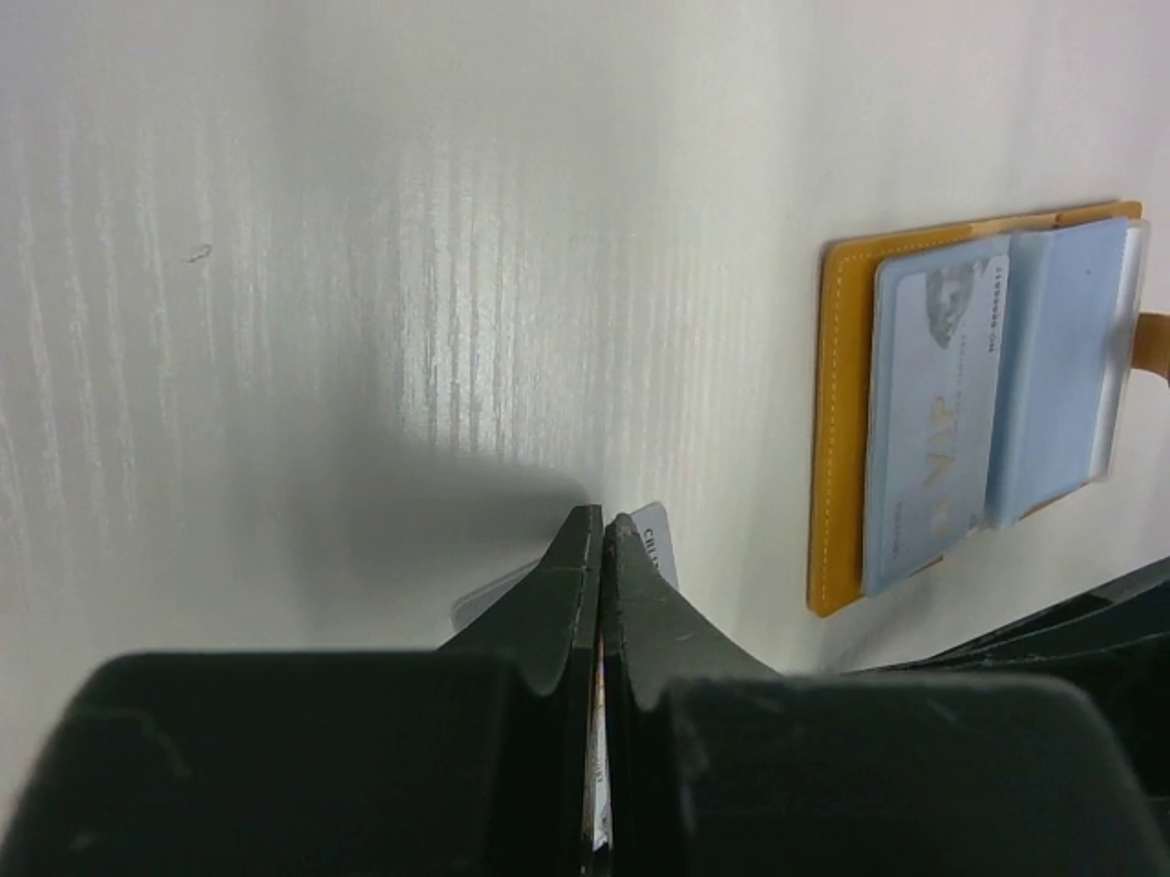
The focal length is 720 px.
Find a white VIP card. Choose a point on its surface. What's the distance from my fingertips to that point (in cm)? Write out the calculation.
Where the fingertips would meet: at (598, 531), depth ≈ 14.9 cm
White VIP card: at (940, 296), depth ≈ 18.6 cm
Ahead = object depth - fingertip depth = 18.6 - 14.9 = 3.7 cm
Right of the fingertips ≈ 9.0 cm
Down from the fingertips ≈ -5.7 cm
Distance = sqrt(ahead^2 + right^2 + down^2) = sqrt(3.7^2 + 9.0^2 + (-5.7)^2) = 11.3 cm
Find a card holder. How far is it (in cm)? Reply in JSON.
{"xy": [850, 260], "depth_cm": 17.1}
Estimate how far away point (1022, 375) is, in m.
0.216
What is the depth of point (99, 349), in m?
0.097
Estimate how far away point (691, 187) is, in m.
0.144
